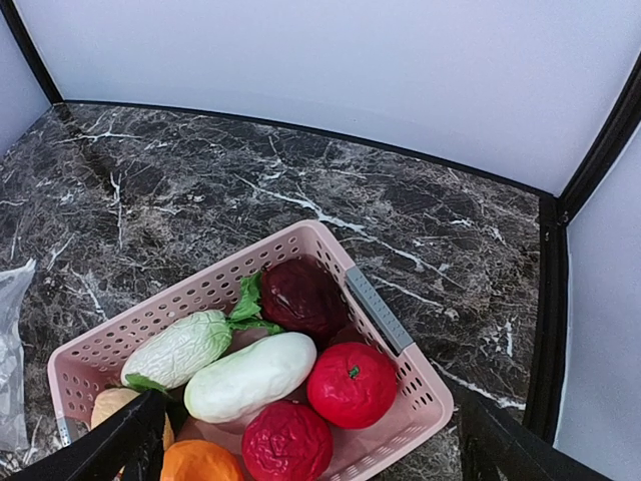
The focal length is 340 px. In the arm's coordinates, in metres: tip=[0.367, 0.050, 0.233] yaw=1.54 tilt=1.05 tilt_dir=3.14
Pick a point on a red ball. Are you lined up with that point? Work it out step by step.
Red ball: at (287, 443)
Where the gripper would land if lowered vertically: (323, 435)
Offset right in the image: about -0.027 m
Offset up in the image: about -0.007 m
Image right, in the arm's axes = (cos(yaw), sin(yaw)) = (cos(1.54), sin(1.54)) = (0.031, 1.000)
Image up, in the arm's axes = (-sin(yaw), cos(yaw)) = (-1.000, 0.031)
Move = offset right * image right + offset up * image up = -0.027 * (0.031, 1.000) + (-0.007) * (-1.000, 0.031) = (0.006, -0.027) m
Goal = tip + move = (0.367, 0.050) + (0.006, -0.027) = (0.373, 0.023) m
Length of the move = sqrt(0.006^2 + (-0.027)^2) = 0.028 m
Lined up (within 0.02 m)? 0.028 >= 0.02, so no
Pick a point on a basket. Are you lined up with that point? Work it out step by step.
Basket: at (85, 365)
Where the gripper would land if lowered vertically: (323, 435)
Offset right in the image: about -0.230 m
Offset up in the image: about 0.044 m
Image right, in the arm's axes = (cos(yaw), sin(yaw)) = (cos(1.54), sin(1.54)) = (0.031, 1.000)
Image up, in the arm's axes = (-sin(yaw), cos(yaw)) = (-1.000, 0.031)
Move = offset right * image right + offset up * image up = -0.230 * (0.031, 1.000) + 0.044 * (-1.000, 0.031) = (-0.051, -0.229) m
Goal = tip + move = (0.367, 0.050) + (-0.051, -0.229) = (0.316, -0.179) m
Length of the move = sqrt((-0.051)^2 + (-0.229)^2) = 0.235 m
Lined up (within 0.02 m)? 0.235 >= 0.02, so no
